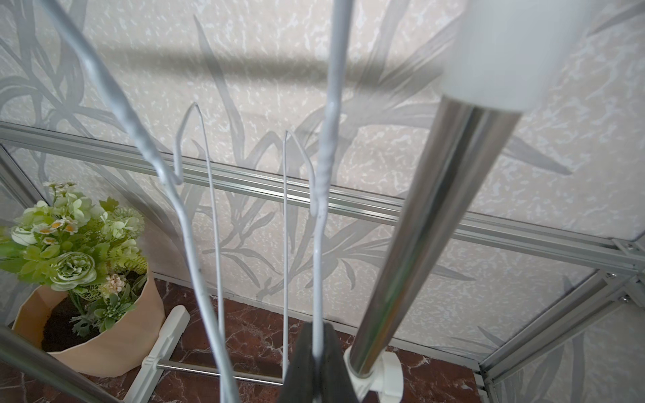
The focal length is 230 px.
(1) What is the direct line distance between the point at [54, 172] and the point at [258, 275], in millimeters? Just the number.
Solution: 522
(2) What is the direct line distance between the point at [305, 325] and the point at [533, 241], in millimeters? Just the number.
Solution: 392
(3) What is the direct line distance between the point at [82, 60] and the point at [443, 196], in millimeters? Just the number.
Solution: 535
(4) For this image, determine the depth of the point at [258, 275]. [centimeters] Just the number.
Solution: 59.2
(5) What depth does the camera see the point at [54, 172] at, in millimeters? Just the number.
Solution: 525
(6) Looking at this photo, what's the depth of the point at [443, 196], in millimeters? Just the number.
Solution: 68
